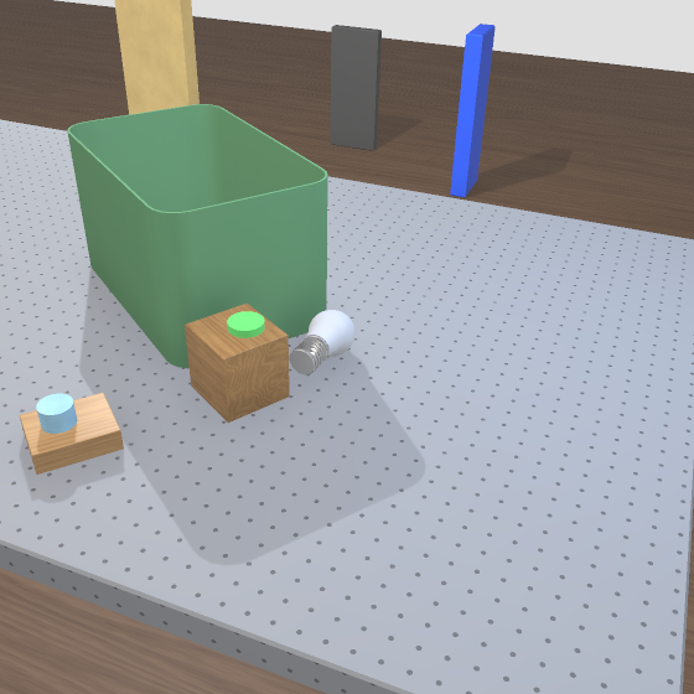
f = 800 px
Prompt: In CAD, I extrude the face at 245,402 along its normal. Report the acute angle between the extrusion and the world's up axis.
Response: roughly 90°

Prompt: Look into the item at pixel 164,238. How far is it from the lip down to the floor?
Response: roughly 14.4 cm

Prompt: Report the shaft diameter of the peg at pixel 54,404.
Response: roughly 2.6 cm

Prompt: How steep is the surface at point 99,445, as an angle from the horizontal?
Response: roughly 90°

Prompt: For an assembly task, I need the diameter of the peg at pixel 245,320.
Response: roughly 2.9 cm

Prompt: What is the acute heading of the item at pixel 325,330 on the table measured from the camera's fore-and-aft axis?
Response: roughly 27°

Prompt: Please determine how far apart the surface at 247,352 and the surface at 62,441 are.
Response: roughly 15.0 cm

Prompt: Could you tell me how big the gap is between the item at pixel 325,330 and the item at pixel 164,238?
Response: roughly 1.9 cm

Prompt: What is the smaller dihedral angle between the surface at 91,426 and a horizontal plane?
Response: roughly 0°

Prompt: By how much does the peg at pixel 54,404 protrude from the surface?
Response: roughly 1.8 cm

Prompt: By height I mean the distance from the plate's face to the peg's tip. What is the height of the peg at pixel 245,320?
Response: roughly 0.7 cm

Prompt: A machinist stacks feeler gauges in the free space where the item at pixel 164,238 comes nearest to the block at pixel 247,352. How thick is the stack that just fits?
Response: roughly 1.6 cm

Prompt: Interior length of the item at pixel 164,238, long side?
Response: roughly 24.8 cm

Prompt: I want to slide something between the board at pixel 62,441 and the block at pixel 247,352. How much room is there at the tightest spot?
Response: roughly 7.2 cm

